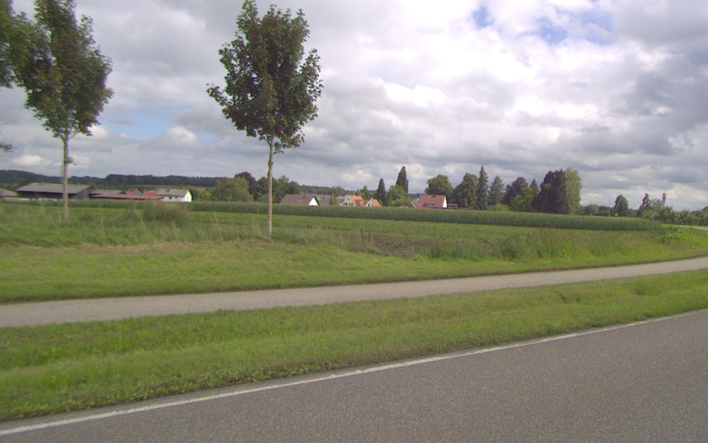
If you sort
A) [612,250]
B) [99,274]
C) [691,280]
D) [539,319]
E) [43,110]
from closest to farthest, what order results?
[539,319] < [99,274] < [691,280] < [43,110] < [612,250]

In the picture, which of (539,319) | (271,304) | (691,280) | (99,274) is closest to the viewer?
(539,319)

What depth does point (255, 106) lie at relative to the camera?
52.7 feet

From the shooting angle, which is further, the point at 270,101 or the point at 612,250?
the point at 612,250

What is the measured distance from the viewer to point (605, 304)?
874cm

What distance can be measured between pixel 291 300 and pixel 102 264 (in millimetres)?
5123

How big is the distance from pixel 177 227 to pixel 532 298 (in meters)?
10.9

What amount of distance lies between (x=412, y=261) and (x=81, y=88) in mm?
12349

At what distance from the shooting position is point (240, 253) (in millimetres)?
13586

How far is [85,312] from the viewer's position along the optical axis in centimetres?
834

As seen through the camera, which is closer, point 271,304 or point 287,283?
point 271,304

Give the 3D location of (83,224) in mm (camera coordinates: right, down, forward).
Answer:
(-8274, 75, 16104)

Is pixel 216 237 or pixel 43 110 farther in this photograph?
pixel 43 110

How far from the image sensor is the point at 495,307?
8989 mm

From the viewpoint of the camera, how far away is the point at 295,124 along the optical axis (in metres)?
16.9

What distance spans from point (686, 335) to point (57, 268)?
11891 mm

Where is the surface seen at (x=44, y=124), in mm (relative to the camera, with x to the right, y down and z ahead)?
(-10370, -3130, 17709)

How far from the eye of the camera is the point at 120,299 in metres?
9.45

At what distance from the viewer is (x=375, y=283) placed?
1173cm

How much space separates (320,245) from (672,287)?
9651 millimetres

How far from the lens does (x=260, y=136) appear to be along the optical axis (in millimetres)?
15761

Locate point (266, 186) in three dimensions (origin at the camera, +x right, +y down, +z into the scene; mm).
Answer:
(-2664, -1020, 15678)

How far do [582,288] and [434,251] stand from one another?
282 inches
